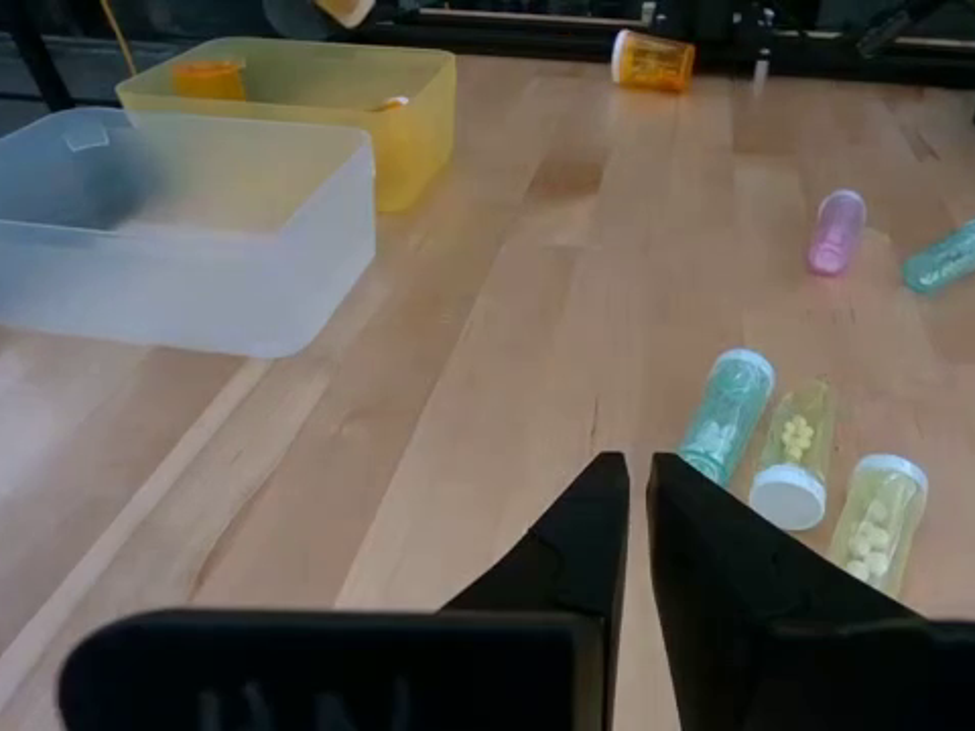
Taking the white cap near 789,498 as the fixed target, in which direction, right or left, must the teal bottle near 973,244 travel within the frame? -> Left
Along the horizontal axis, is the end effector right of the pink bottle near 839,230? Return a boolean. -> False
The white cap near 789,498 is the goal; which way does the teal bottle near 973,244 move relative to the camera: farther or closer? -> Closer
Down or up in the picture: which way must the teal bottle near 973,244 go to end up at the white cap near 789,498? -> Down
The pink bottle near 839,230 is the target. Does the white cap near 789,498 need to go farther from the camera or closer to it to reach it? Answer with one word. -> Farther
